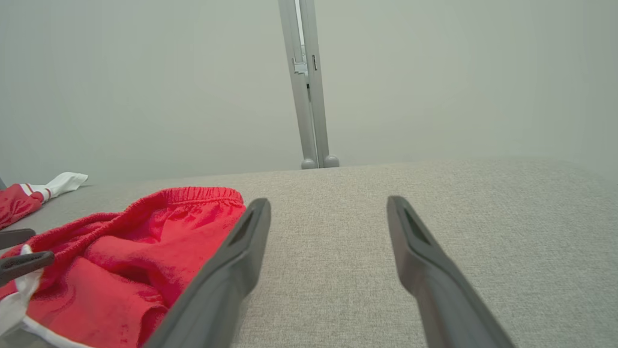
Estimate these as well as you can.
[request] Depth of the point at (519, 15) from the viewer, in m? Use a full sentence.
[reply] The point at (519, 15) has a depth from the camera of 0.567 metres.
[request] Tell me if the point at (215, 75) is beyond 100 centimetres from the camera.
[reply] No
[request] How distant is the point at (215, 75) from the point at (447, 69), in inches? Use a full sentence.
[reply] The 3D distance between the point at (447, 69) and the point at (215, 75) comes to 20.2 inches.
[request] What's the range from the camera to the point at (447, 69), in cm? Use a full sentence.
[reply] Looking through the camera, the point at (447, 69) is about 63.2 centimetres away.
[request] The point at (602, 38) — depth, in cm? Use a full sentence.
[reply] The estimated depth of the point at (602, 38) from the camera is 56.4 centimetres.
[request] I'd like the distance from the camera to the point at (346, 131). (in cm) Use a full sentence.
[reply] The range from the camera to the point at (346, 131) is 72.3 centimetres.
